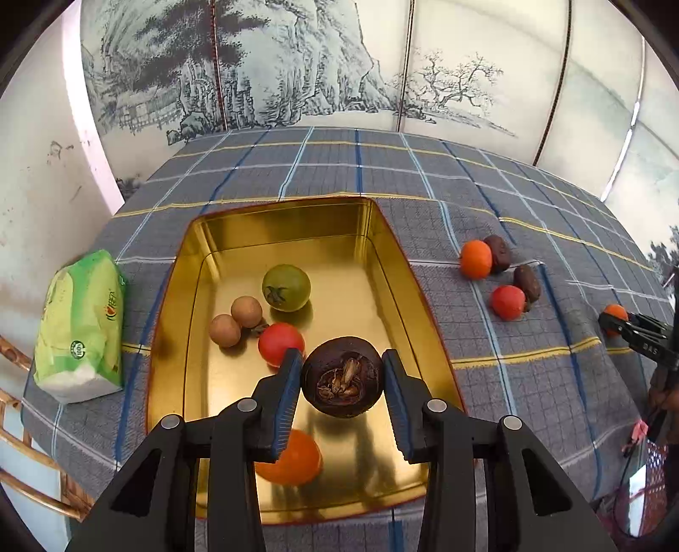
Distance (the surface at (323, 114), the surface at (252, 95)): 0.203 m
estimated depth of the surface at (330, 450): 0.145 m
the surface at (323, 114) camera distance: 0.595 m
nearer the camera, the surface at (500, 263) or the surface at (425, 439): the surface at (425, 439)
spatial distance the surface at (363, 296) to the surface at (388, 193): 0.181 m
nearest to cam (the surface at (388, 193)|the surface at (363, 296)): the surface at (363, 296)
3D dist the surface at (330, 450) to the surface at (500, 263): 0.234 m
